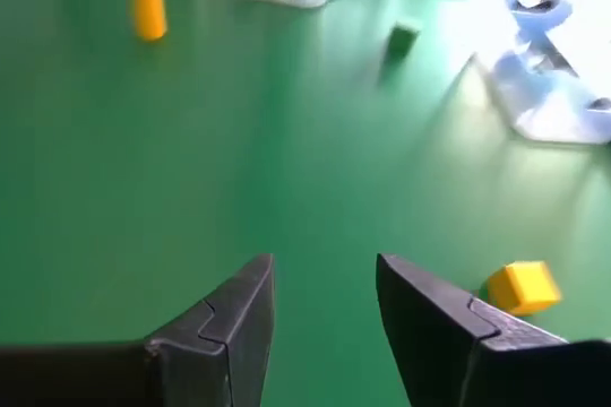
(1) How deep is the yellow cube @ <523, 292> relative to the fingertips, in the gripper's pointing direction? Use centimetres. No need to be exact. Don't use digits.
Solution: Thirteen centimetres
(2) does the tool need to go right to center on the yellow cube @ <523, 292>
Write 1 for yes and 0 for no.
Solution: 1
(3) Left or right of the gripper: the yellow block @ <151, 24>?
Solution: Left
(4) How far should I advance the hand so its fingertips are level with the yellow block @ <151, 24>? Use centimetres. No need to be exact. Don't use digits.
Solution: Thirty-five centimetres
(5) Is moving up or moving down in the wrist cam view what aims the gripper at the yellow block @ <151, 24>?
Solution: Up
